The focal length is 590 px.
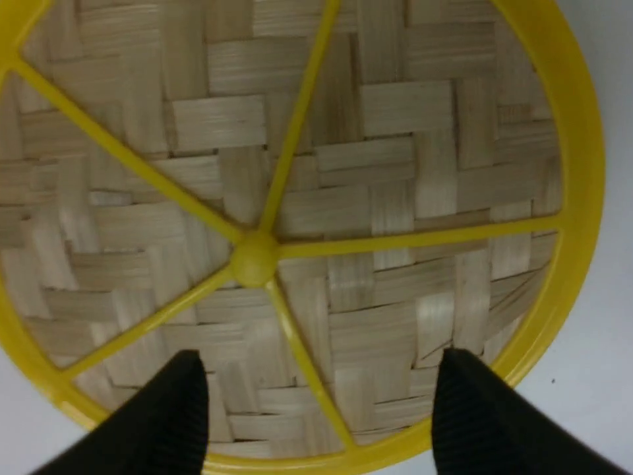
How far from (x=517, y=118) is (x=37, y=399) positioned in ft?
0.70

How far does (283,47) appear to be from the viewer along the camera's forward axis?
0.18 meters

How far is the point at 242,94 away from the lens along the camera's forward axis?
0.18 meters

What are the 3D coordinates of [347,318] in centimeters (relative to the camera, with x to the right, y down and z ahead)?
(1.0, 2.7, 19.9)

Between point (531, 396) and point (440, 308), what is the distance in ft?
0.24

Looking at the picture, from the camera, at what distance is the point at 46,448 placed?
253 mm

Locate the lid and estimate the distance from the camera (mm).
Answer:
(256,257), 182 mm

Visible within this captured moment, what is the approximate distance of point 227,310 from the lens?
0.20 metres

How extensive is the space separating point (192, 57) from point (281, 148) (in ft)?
0.13

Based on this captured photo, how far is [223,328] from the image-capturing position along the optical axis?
0.20m

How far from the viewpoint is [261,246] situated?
182 mm

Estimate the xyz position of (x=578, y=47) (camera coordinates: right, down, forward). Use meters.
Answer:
(0.081, -0.059, 0.186)

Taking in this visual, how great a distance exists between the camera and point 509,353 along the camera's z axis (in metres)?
0.21

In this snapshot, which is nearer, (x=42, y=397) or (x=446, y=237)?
(x=446, y=237)

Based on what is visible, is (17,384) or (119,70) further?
(17,384)

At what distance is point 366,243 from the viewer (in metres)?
0.19

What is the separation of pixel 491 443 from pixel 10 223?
178mm

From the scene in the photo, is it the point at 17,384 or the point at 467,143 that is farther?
the point at 17,384
